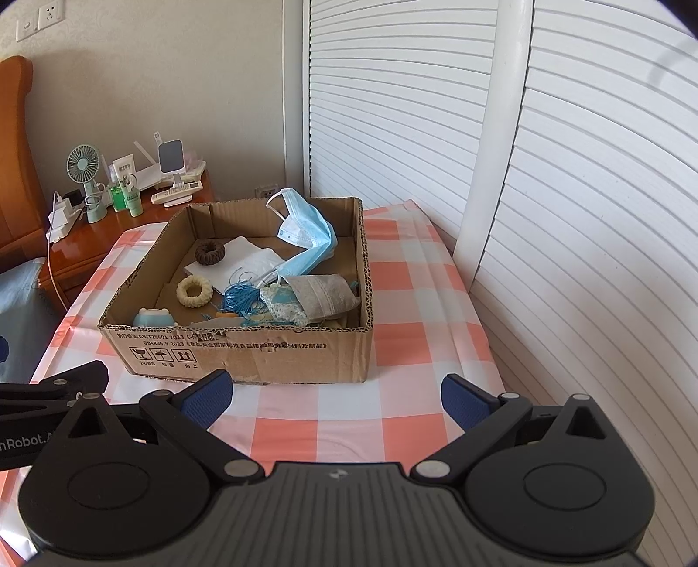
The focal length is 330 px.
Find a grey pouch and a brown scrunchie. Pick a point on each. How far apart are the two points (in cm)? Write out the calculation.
Grey pouch: at (323, 292), depth ≈ 31.4 cm
Brown scrunchie: at (210, 252), depth ≈ 38.2 cm
Offset in the image plane ≈ 15.5 cm
Depth offset = 38.2 - 31.4 = 6.8 cm
Straight-line distance = √(offset in the image plane² + depth offset²) = √(15.5² + 6.8²) = 16.9 cm
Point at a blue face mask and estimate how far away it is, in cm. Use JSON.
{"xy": [310, 227], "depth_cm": 38.6}
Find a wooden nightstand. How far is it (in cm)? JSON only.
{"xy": [130, 221], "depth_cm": 65.6}
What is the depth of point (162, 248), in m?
0.365
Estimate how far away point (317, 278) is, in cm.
33.4
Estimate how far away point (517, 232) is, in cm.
34.2
